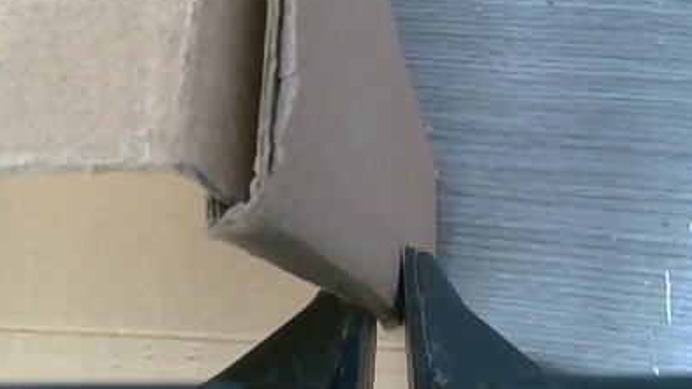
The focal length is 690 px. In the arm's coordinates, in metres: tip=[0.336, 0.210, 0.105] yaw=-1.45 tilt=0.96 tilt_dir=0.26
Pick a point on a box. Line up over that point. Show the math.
Box: pixel (120, 51)
Where the gripper would land: (385, 261)
Offset right in the image ≈ -0.003 m
Offset up in the image ≈ 0.022 m
Image right, in the arm's axes = (cos(yaw), sin(yaw)) = (cos(-1.45), sin(-1.45)) = (0.121, -0.993)
Image up, in the arm's axes = (-sin(yaw), cos(yaw)) = (0.993, 0.121)
Move = offset right * image right + offset up * image up = -0.003 * (0.121, -0.993) + 0.022 * (0.993, 0.121) = (0.021, 0.006) m
New position = tip + move = (0.336, 0.210) + (0.021, 0.006) = (0.357, 0.216) m
Length of the move = sqrt(0.021^2 + 0.006^2) = 0.022 m
Already lined up (within 0.02 m)? 0.022 >= 0.02, so no
